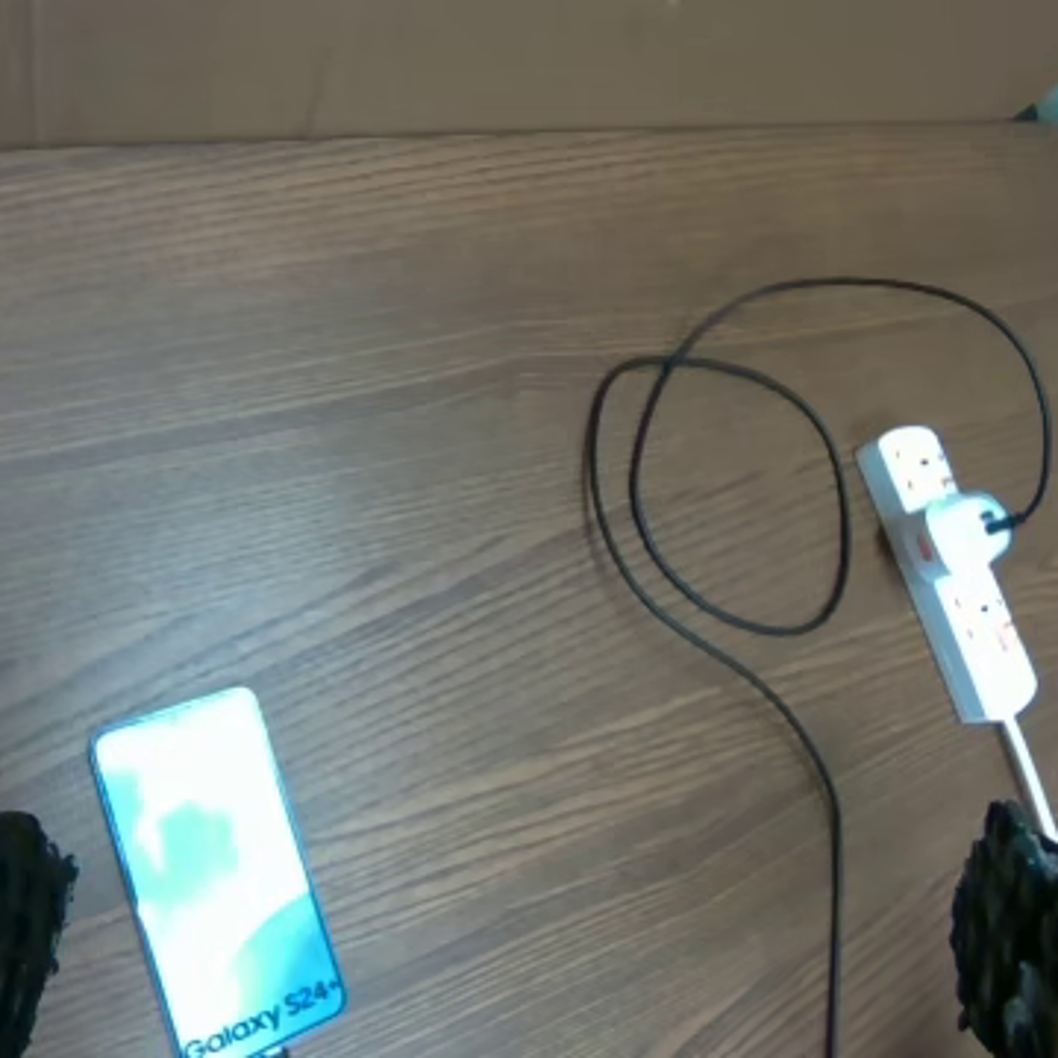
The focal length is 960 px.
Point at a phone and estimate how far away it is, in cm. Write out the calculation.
Location: (230, 921)
Edges: (134, 905), (300, 855)
Span in pixels = √((300 − 134)² + (905 − 855)²) = 173 px
Physical span ≈ 7.4 cm
Depth = focal length × physical span / span in pixels = 960 × 7.4 / 173 = 41.1 cm
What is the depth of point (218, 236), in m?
0.525
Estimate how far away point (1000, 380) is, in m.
0.777
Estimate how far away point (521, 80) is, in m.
0.582
